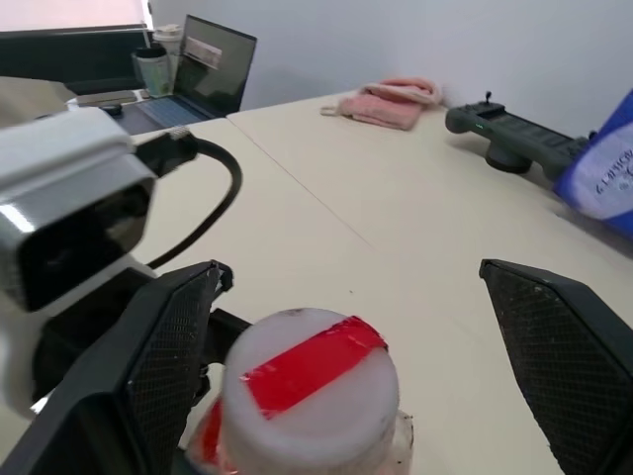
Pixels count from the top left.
The image puts the spot at pixel 124,359 at a depth of 61mm.
Relative to the camera, the spot at pixel 64,211 sits at a depth of 98mm.
The distance between the lens and the spot at pixel 372,452 is 87mm.
